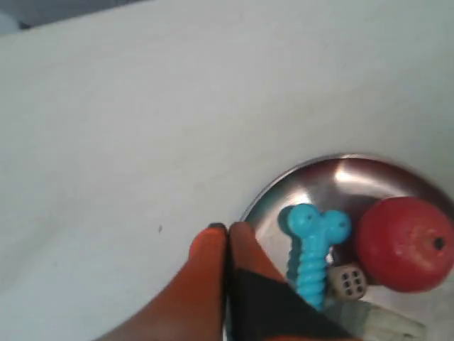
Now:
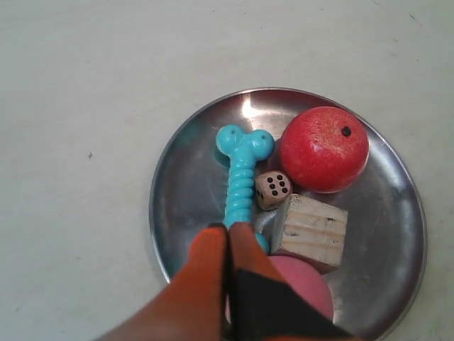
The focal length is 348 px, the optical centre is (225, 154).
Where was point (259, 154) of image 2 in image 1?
[335, 240]
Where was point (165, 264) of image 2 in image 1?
out of view
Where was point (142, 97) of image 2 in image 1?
[210, 159]
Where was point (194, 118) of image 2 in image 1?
[265, 192]
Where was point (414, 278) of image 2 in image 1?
out of view
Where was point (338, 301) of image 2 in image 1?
out of view
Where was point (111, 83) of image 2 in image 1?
[178, 141]
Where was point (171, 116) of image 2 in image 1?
[239, 182]
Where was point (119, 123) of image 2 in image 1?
[187, 190]
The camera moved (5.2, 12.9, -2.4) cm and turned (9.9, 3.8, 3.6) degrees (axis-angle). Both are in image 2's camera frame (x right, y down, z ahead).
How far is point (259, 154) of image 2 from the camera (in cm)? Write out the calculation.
Same point in image 1: (335, 240)
Lens distortion: small
With the camera's turn undone = (335, 240) rotated by (-9.9, -3.8, -3.6) degrees = (323, 298)
Shift in y = 298 − 154 = 144 px
Pixels from centre = 298 − 154 = 144 px
Depth = (focal length × move down − pixels from centre × move ahead) / shift = (348 × 12.9 − 144 × (-2.4)) / 144 = (4489.2 − (-345.6)) / 144 = 4834.8 / 144 = 33.6 cm
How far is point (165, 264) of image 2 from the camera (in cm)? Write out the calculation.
Same point in image 1: out of view, so can't triangulate
Depth ≈ 28.9 cm
